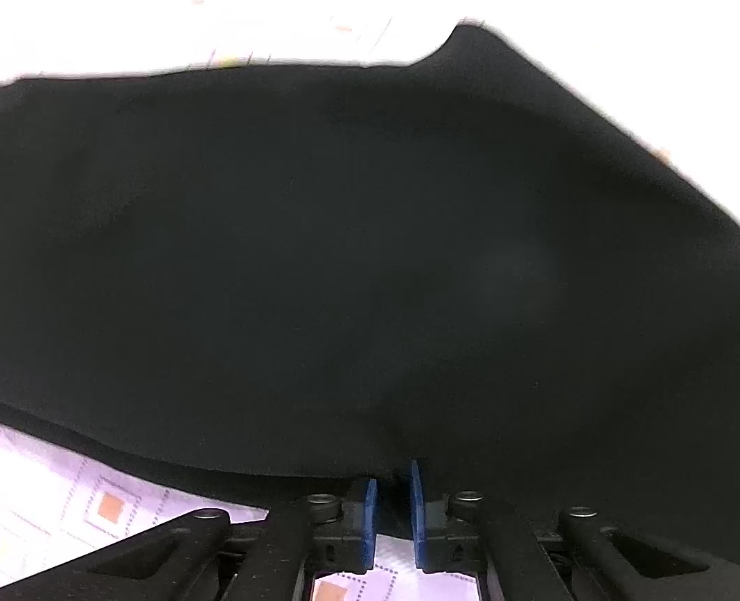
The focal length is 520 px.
Input: From where this photo was taken, how far away is the black pants at (368,255)?
Output: 15 centimeters
Input: In this picture, how far from the camera is the point at (488,154)?
Output: 17 centimeters
Input: quick q: the point at (362,7) under 35 centimeters from the cam?
Output: Yep
